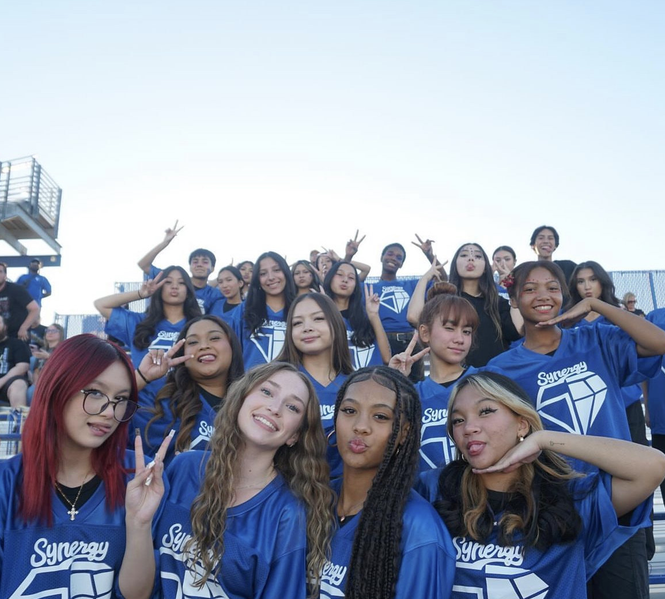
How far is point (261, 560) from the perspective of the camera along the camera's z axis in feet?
7.64

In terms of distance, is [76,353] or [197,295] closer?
[76,353]

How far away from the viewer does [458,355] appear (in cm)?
350

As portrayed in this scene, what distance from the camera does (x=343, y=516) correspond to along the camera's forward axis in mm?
2504

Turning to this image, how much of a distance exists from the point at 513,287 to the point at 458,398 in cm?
130

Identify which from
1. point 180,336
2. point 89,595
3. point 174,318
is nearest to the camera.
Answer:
point 89,595

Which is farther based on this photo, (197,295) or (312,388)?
(197,295)

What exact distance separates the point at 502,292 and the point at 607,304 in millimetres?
2965

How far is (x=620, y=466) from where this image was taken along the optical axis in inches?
89.0

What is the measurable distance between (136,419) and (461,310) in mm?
2047

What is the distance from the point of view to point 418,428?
2585 mm

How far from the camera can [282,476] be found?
2.66 m

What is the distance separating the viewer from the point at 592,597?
9.34 ft

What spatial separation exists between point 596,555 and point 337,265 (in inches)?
139

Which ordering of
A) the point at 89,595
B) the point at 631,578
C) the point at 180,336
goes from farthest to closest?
1. the point at 180,336
2. the point at 631,578
3. the point at 89,595

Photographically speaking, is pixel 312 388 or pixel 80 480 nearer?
pixel 80 480

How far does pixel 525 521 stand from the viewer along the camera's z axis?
7.55ft

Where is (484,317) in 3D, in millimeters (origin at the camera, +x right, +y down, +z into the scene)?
(1208, 144, 4700)

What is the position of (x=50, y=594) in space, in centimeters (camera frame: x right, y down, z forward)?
(-104, 109, 218)

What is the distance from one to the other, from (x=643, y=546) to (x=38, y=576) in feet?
8.72

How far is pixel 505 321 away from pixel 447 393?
164 cm

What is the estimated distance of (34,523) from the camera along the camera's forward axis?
2.23 m

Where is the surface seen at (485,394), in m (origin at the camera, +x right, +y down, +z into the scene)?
(0.67, 0.42, 2.60)
